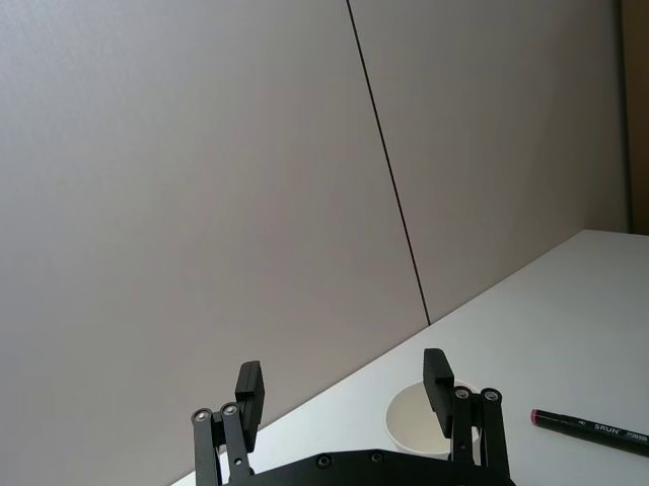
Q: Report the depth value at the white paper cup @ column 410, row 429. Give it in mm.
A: Around 340 millimeters.
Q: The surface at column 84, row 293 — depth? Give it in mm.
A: Around 417 millimeters.
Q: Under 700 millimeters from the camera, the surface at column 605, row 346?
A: Yes.
